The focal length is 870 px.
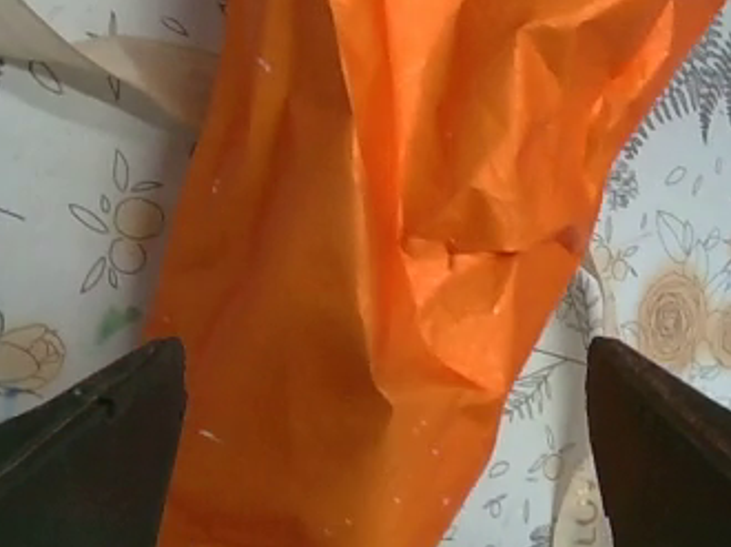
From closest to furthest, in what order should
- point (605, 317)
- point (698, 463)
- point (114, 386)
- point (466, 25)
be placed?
point (698, 463)
point (114, 386)
point (466, 25)
point (605, 317)

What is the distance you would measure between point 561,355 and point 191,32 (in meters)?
0.168

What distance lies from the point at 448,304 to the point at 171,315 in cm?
6.7

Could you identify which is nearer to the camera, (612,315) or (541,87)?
(541,87)

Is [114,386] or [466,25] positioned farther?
[466,25]

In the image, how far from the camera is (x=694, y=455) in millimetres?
96

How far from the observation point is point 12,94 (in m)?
0.205

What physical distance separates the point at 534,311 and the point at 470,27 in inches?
2.79

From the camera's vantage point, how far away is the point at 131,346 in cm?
22.6

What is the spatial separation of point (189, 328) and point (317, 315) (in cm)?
3.8

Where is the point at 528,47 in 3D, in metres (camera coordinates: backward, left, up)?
(-0.191, -0.036, 0.050)

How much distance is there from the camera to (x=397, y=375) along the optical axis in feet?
0.625

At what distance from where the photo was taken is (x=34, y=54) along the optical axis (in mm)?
195

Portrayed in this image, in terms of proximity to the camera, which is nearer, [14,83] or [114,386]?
[114,386]

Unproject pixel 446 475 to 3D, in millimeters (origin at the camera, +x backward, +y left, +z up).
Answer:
(-203, -19, -47)

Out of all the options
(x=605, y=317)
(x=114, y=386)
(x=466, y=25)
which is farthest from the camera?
(x=605, y=317)

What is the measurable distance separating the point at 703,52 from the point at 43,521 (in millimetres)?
312

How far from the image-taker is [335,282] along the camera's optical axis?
0.185 metres

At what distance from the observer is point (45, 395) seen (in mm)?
216

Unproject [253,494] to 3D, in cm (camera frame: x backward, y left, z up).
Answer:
(-19.9, 2.5, -5.0)

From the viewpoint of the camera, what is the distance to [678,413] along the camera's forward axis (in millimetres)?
106

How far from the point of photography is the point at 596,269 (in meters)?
0.313

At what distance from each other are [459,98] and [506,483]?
155mm
